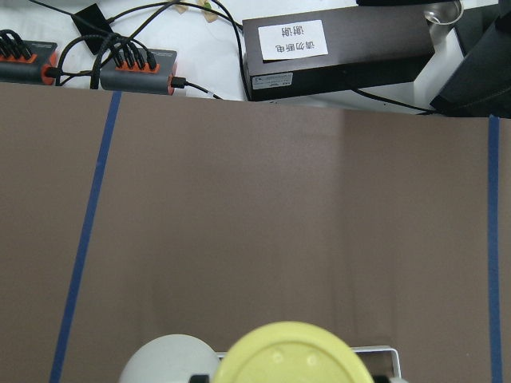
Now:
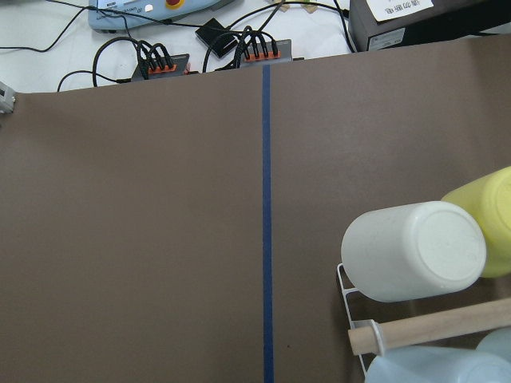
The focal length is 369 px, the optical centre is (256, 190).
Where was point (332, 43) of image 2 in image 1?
[225, 64]
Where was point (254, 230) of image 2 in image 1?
[58, 299]
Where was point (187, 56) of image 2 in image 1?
[53, 45]
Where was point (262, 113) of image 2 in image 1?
[99, 153]
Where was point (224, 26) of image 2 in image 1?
[106, 17]
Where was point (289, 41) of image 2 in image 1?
[174, 53]
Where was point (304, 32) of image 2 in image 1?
[197, 44]
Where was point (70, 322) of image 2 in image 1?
out of view
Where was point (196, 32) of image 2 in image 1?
[72, 18]
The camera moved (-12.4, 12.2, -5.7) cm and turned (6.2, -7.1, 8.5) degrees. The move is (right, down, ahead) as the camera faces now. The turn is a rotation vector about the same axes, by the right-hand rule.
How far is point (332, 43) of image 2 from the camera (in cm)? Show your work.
Same point in image 1: (225, 64)
Lens distortion: small
Corrected for the turn = (225, 64) rotated by (-6.2, 7.1, -8.5) degrees = (256, 110)
Parallax in x = 256 − 332 = -76 px
Pixels from centre = 256 − 256 = 0 px
Depth = (focal length × move right − pixels from centre × move ahead) / parallax = (369 × (-12.4) − 0 × (-5.7)) / (-76) = (-4575.6 − 0) / (-76) = -4575.6 / (-76) = 60.2 cm
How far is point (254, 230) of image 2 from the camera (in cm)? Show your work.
Same point in image 1: (58, 299)
Lens distortion: small
Corrected for the turn = (58, 299) rotated by (-6.2, 7.1, -8.5) degrees = (127, 361)
Parallax in y = 361 − 230 = 131 px
Pixels from centre = 361 − 190 = 171 px
Depth = (focal length × move down − pixels from centre × move ahead) / parallax = (369 × 12.2 − 171 × (-5.7)) / 131 = (4501.8 − (-974.7)) / 131 = 5476.5 / 131 = 41.8 cm
